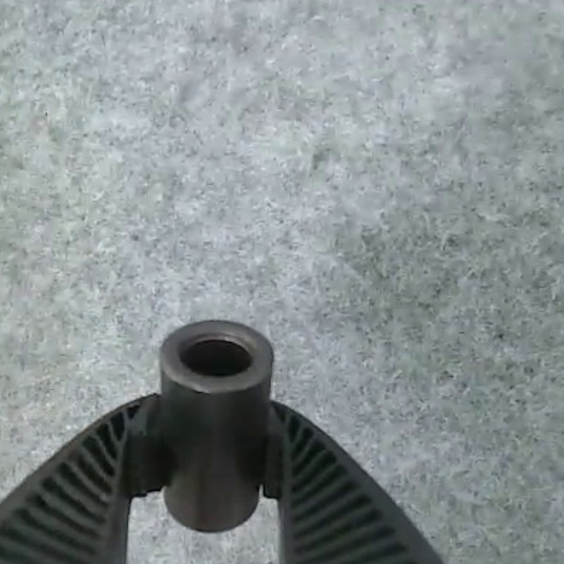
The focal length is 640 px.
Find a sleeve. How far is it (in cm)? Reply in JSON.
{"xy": [215, 440], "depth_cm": 11.4}
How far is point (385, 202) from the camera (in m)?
0.212
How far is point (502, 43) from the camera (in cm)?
21.3
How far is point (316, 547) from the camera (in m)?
0.092
